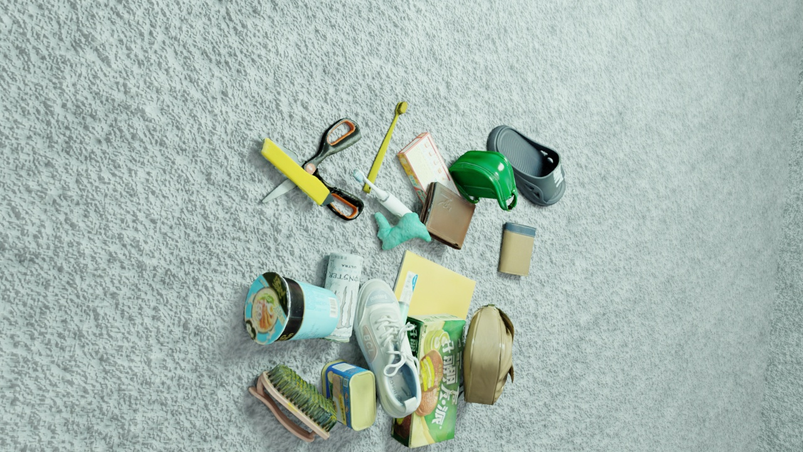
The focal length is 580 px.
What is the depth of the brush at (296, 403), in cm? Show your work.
Opposite edges: (258, 376), (329, 436)
Actual span parallel to the image plane ≈ 14.8 cm
Apparent span = √((329 − 258)² + (436 − 376)²) = 93 px
Distance = focal length × actual span ÷ apparent span = 580 × 14.8 ÷ 93 = 92.3 cm
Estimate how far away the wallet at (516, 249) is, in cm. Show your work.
Opposite edges: (520, 224), (511, 274)
Actual span parallel to the image plane ≈ 11.4 cm
Apparent span = √((520 − 511)² + (274 − 224)²) = 51 px
Distance = focal length × actual span ÷ apparent span = 580 × 11.4 ÷ 51 = 129.6 cm
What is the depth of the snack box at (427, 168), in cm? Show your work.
Opposite edges: (424, 132), (456, 194)
Actual span parallel to the image plane ≈ 13.6 cm
Apparent span = √((456 − 424)² + (194 − 132)²) = 70 px
Distance = focal length × actual span ÷ apparent span = 580 × 13.6 ÷ 70 = 112.7 cm
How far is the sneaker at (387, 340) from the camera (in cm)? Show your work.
Opposite edges: (364, 282), (413, 412)
Actual span parallel to the image plane ≈ 23.5 cm
Apparent span = √((413 − 364)² + (412 − 282)²) = 139 px
Distance = focal length × actual span ÷ apparent span = 580 × 23.5 ÷ 139 = 98.1 cm
